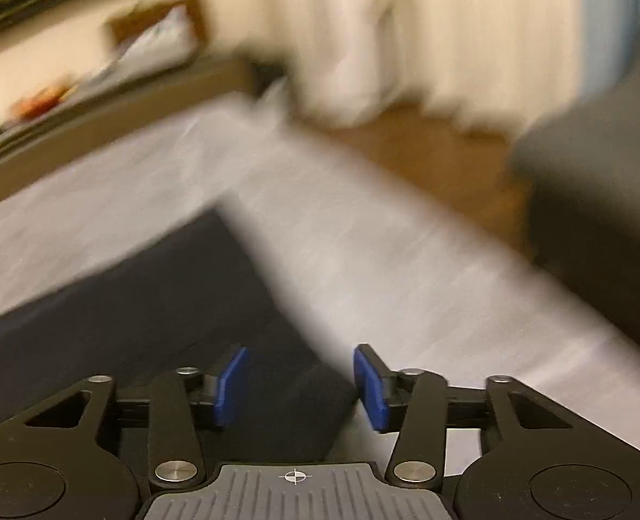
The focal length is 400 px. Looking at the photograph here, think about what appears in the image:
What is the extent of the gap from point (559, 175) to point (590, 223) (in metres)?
0.08

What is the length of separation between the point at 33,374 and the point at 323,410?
16.5 cm

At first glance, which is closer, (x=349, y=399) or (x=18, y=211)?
(x=349, y=399)

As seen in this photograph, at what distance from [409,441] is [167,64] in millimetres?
1411

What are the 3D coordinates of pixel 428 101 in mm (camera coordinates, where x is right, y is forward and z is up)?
(447, 1516, 643)

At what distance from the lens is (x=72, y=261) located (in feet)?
1.00

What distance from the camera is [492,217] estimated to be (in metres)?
1.03

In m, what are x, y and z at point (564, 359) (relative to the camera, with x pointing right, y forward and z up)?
(0.127, 0.177, -0.051)

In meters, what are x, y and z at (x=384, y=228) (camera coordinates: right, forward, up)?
(0.046, 0.284, 0.022)

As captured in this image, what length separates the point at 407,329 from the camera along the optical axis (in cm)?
21.0

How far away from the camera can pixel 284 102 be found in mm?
1635

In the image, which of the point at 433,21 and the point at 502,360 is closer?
the point at 502,360

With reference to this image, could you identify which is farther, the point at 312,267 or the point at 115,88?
the point at 115,88

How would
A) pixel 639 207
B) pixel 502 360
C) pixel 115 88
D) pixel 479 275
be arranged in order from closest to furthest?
pixel 502 360
pixel 479 275
pixel 639 207
pixel 115 88

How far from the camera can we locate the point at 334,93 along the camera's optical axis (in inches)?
59.68

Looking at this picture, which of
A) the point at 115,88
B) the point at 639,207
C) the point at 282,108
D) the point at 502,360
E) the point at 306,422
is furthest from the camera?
the point at 282,108

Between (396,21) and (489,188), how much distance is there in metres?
0.80

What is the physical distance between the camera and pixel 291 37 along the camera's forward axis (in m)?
1.43

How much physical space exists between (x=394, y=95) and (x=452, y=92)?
0.32m

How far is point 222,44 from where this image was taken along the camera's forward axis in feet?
5.07

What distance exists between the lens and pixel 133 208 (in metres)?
0.36

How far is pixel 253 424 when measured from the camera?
15.0cm

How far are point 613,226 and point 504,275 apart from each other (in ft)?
1.14
